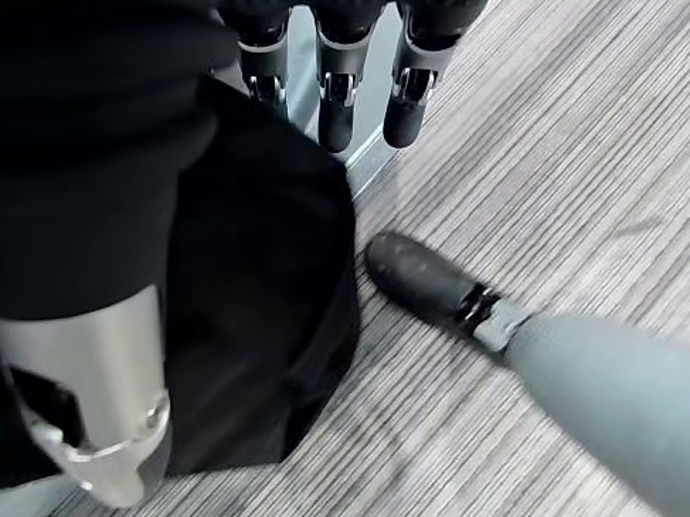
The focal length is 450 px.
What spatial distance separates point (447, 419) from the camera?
42.2 centimetres

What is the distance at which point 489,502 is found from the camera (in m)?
0.410

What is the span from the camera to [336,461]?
0.410 meters

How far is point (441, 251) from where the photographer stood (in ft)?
1.484

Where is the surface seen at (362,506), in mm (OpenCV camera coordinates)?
(14, 221, 403)

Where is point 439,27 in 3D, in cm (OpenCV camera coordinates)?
(2.5, -6.1, 12.1)

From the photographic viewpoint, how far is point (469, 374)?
0.431 m

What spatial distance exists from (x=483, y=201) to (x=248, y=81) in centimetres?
34.5

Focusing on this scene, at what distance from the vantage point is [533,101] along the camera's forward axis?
0.490 m

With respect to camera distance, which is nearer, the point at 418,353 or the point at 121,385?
the point at 121,385

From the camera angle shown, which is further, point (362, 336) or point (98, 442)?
point (362, 336)

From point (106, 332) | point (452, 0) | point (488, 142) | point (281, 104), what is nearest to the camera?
point (106, 332)

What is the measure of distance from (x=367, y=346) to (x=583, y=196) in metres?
0.261

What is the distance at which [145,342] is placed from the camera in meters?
0.067

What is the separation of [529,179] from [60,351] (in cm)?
47.6

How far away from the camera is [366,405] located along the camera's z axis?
421 millimetres

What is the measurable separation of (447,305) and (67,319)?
1.222 feet

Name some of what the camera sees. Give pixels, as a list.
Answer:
- grey striped wood-look floor (612, 108)
